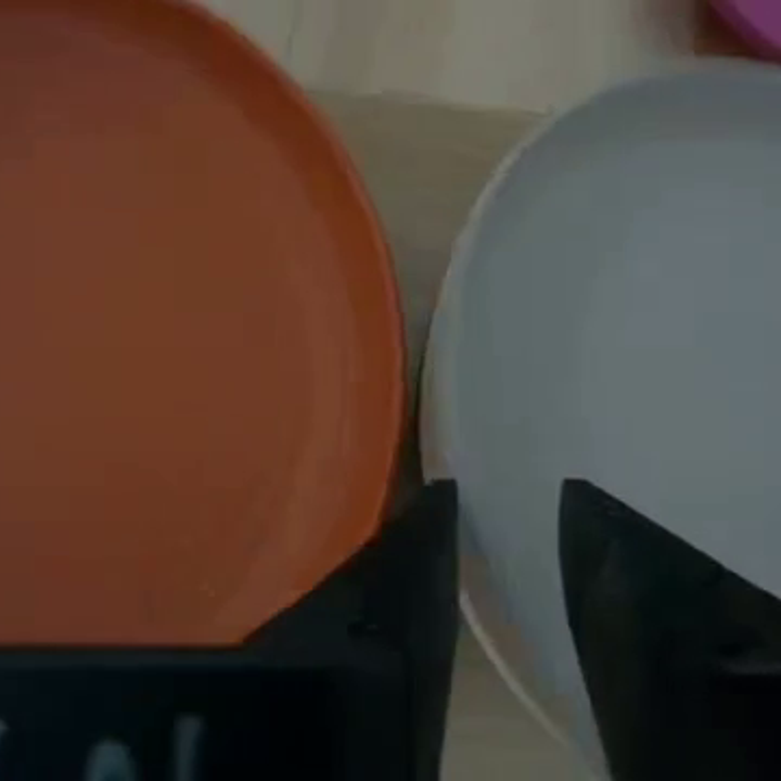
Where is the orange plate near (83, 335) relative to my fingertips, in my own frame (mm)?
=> Left 97mm, then up 13mm, then forward 61mm
